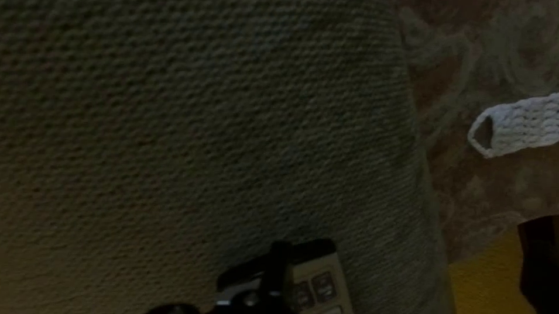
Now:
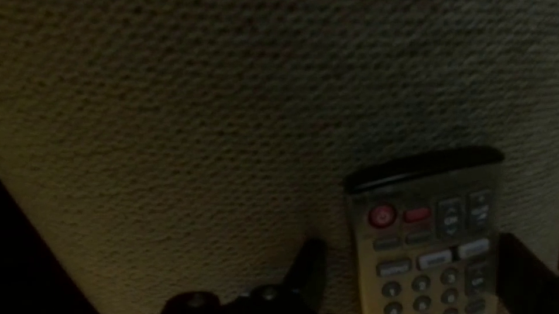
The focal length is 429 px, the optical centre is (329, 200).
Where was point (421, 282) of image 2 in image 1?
out of view
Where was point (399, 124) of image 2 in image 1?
[253, 233]
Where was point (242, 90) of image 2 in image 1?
[123, 229]
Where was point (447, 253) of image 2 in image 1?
out of view
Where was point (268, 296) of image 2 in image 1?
on the gripper
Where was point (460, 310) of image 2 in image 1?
out of view
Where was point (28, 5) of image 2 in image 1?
out of view
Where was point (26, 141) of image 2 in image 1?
out of view
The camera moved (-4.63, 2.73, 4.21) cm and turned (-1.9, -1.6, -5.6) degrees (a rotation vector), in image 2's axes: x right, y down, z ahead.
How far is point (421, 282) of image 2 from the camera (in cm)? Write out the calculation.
Match in image 1: out of view, so can't triangulate
Depth by eye ≈ 14.8 cm
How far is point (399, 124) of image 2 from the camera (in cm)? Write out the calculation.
Match in image 1: (253, 233)
Lens distortion: small
Without the rotation = (253, 233) rotated by (1.9, 1.6, 5.6) degrees = (263, 212)
Shift in x = 263 - 399 = -136 px
Pixels from centre = 263 - 329 = -66 px
Depth = (focal length × move right - pixels from centre × move ahead) / shift = (429 × (-4.63) - (-66) × 4.21) / (-136) = (-1986.27 - (-277.86)) / (-136) = -1708.41 / (-136) = 12.6 cm
